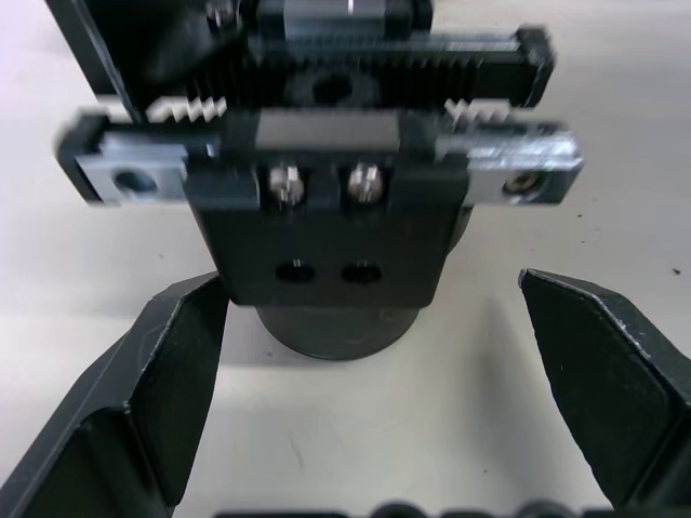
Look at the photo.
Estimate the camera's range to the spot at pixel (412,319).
10.5 centimetres.
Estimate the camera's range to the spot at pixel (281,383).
10.3 centimetres.
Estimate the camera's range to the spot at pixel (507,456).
9.2 centimetres.
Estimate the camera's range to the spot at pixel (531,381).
10.2 centimetres.
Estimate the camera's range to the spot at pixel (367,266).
7.0 centimetres.
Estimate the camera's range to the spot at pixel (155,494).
6.5 centimetres.
